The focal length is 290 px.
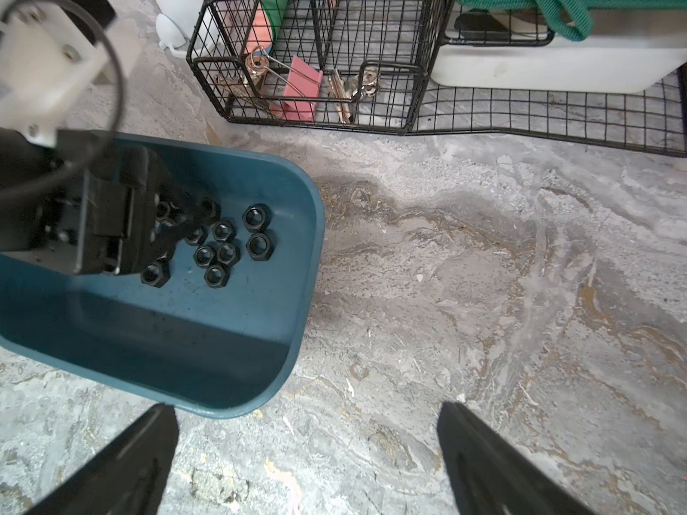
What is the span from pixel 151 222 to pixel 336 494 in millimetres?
215

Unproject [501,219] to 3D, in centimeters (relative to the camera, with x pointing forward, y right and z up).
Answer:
(25.9, 13.0, 3.0)

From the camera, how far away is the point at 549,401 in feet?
0.74

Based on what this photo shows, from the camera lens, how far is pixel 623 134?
0.27 m

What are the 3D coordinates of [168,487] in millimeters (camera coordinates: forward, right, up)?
(213, -137, -168)

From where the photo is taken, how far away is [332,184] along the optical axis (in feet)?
0.89

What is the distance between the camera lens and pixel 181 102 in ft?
0.98

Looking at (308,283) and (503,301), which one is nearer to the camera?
(308,283)

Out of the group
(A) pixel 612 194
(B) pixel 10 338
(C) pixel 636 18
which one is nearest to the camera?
(B) pixel 10 338

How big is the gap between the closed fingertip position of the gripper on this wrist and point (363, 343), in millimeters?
145

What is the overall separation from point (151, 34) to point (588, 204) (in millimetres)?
486

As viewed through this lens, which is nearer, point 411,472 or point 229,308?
point 411,472

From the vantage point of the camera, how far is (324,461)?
217 millimetres

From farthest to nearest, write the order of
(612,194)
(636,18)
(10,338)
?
(612,194) → (636,18) → (10,338)

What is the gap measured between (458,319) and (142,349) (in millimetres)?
263

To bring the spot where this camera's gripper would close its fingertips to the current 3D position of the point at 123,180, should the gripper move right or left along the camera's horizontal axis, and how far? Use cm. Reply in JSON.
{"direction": "left", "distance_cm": 10.4}

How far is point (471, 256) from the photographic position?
25.2cm

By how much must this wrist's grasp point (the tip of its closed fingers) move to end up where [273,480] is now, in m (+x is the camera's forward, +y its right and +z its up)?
(0.119, -0.043, -0.107)

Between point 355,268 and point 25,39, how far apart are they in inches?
9.00

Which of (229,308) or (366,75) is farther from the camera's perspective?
(366,75)

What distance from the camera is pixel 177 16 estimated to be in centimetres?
29.3

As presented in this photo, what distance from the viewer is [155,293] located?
24.5 cm

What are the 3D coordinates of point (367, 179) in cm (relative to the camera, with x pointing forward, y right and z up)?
(27.0, 2.0, 6.7)

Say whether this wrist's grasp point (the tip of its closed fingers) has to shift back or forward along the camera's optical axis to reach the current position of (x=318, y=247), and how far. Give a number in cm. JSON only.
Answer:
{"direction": "forward", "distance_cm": 9.1}

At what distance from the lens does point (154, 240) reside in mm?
156

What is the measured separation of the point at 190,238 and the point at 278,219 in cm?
8.3

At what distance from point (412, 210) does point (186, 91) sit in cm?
27.4
